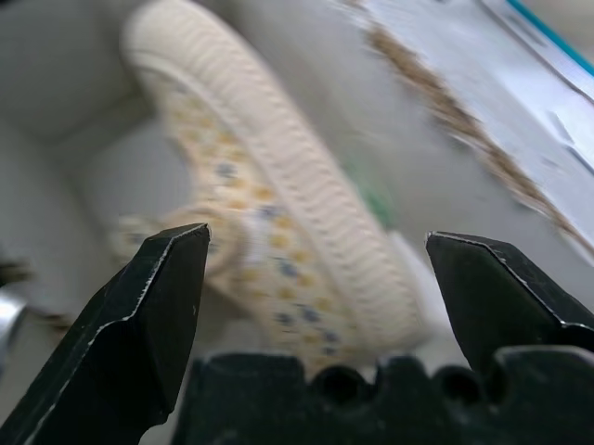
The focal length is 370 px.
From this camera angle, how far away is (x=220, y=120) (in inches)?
4.81

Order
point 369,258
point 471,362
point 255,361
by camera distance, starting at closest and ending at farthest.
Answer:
1. point 255,361
2. point 471,362
3. point 369,258

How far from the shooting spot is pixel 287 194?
4.68 inches

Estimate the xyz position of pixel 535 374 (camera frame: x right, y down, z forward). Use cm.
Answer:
(3.5, 2.2, 5.2)

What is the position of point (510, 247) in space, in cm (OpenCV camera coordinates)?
(4.6, 0.5, 7.7)

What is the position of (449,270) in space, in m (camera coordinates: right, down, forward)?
(0.040, 0.012, 0.093)

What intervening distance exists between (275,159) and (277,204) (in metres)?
0.01

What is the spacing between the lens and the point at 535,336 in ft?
0.21

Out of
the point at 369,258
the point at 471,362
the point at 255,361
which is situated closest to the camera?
the point at 255,361

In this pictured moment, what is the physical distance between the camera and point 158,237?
3.19 inches

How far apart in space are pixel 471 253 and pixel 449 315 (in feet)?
0.07

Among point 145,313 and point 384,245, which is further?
point 384,245

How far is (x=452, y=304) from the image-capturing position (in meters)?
0.09

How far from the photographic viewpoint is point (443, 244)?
9.6 centimetres

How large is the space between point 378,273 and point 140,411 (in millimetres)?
78

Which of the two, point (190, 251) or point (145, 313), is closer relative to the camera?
point (145, 313)

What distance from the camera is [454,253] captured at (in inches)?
3.52

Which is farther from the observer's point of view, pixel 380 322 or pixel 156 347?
pixel 380 322

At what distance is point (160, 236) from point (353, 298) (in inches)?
2.55

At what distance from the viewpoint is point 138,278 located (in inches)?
2.57

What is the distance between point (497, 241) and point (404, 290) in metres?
0.04

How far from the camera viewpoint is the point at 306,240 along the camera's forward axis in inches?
4.67
